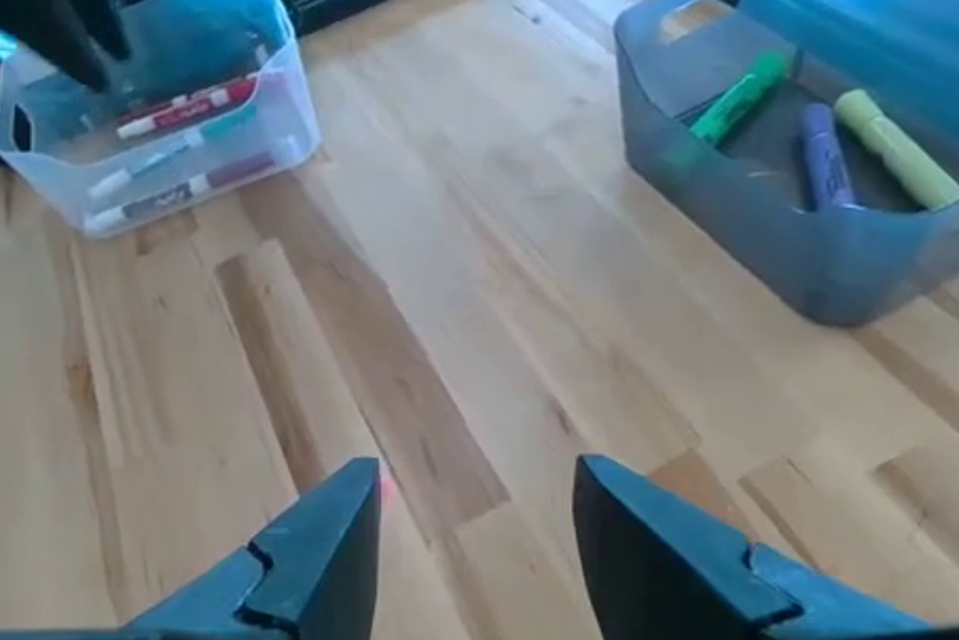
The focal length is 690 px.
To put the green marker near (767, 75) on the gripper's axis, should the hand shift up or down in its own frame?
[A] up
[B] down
A
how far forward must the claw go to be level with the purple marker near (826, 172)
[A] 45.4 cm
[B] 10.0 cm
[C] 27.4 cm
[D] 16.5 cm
C
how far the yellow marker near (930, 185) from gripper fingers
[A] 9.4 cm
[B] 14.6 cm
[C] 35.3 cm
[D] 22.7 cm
C
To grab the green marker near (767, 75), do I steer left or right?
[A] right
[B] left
A
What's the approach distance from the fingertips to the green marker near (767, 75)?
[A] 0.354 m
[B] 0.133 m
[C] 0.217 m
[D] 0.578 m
A
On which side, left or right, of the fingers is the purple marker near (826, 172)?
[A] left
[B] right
B
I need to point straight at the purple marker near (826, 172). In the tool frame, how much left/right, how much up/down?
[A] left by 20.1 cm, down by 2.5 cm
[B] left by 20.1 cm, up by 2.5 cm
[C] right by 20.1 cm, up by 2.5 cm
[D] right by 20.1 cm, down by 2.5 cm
C
